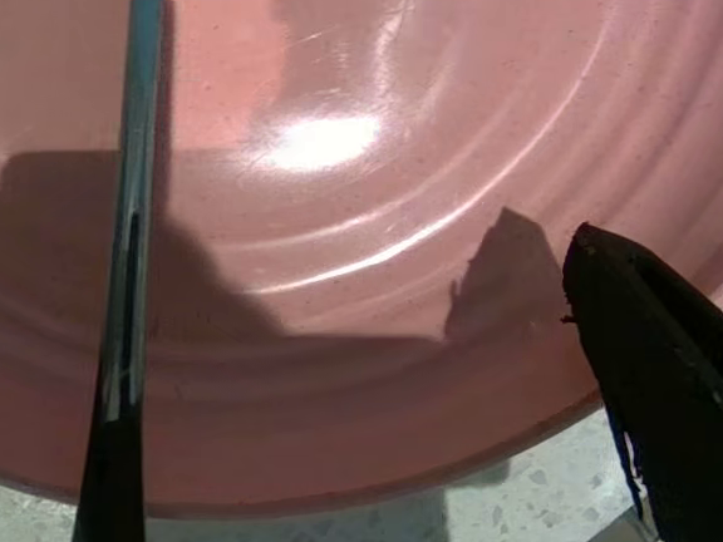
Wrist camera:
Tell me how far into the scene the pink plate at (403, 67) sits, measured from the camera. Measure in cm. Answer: The camera is 13.9 centimetres from the pink plate at (403, 67).
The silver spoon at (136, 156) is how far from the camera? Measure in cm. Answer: It's roughly 12.9 centimetres from the lens.
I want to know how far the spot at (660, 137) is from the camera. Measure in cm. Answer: Maybe 13.9 centimetres.
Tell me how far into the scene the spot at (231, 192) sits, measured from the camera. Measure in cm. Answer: The spot at (231, 192) sits about 13.5 centimetres away.
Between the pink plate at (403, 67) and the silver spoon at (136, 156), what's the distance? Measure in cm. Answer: approx 4.6 centimetres
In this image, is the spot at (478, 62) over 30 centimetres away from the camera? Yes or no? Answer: No.
